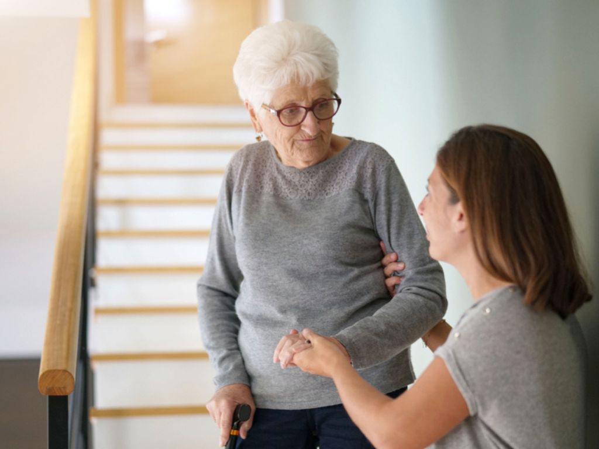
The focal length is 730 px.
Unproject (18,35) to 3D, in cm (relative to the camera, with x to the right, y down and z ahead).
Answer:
(-204, -137, 533)

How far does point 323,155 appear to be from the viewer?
4.91 feet

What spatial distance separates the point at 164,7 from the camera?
8961 millimetres

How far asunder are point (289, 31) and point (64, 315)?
113 centimetres

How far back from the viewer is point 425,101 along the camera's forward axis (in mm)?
2215

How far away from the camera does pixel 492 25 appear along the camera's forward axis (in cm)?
169

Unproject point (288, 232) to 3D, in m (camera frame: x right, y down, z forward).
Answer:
(-0.02, 0.02, 1.45)

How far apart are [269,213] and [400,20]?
1.29 m

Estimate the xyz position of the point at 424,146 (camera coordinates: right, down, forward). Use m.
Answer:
(0.38, -0.24, 2.25)

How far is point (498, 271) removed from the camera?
41.4 inches

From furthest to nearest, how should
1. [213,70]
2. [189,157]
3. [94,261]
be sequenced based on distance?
[213,70] → [189,157] → [94,261]

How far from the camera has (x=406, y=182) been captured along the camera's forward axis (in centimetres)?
255

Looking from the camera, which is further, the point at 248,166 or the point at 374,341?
the point at 248,166

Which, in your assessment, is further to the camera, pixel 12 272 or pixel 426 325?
pixel 12 272

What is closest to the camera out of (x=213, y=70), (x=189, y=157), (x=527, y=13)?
(x=527, y=13)

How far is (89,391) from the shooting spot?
10.7 ft

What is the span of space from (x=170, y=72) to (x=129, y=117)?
3.46m

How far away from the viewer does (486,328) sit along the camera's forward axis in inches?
39.4

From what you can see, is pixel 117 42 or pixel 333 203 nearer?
pixel 333 203

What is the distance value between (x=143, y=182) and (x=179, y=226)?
489mm

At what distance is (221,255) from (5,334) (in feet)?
17.3

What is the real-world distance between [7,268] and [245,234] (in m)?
5.43

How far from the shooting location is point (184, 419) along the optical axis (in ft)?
10.5
